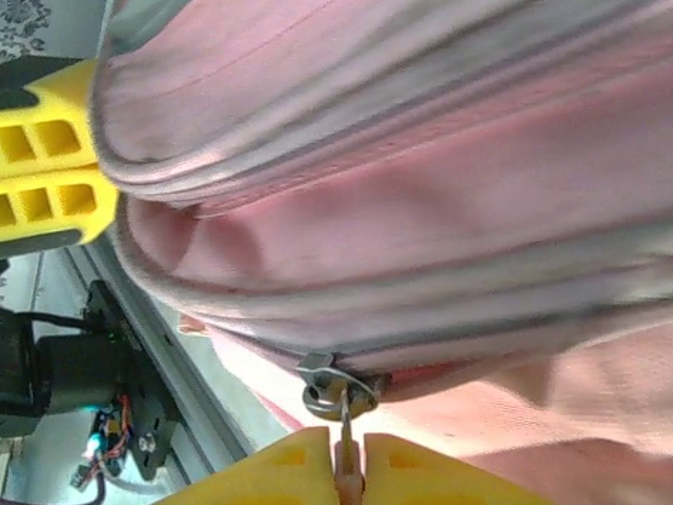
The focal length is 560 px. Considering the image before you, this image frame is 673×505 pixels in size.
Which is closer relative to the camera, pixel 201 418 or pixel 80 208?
pixel 80 208

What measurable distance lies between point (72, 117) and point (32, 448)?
68.8 cm

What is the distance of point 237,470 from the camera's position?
77mm

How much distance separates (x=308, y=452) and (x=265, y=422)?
0.246 meters

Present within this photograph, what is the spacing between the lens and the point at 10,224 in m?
0.172

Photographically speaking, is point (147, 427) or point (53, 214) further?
point (147, 427)

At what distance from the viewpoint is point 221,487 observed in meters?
0.072

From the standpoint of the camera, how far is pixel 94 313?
0.514 meters

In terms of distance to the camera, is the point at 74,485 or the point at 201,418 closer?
the point at 201,418

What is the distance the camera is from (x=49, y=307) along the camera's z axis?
0.672 meters

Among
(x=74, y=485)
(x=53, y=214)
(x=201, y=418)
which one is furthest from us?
(x=74, y=485)

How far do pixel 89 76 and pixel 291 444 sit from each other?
0.439 feet

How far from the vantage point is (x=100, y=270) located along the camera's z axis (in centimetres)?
54.0

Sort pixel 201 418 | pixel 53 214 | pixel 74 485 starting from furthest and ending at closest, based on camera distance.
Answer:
pixel 74 485 > pixel 201 418 > pixel 53 214

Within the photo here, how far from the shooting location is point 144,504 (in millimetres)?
442

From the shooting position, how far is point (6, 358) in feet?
1.279

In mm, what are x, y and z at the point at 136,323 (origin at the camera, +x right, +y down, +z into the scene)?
(-165, 58, 463)

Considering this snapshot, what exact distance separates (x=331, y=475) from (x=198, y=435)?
33.2 centimetres

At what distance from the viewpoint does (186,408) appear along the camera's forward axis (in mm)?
396

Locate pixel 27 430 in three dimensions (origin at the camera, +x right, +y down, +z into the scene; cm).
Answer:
(-23.0, 13.2, 41.6)

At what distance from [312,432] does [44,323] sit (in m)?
0.442

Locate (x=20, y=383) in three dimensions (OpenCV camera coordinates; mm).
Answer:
(-220, 91, 390)
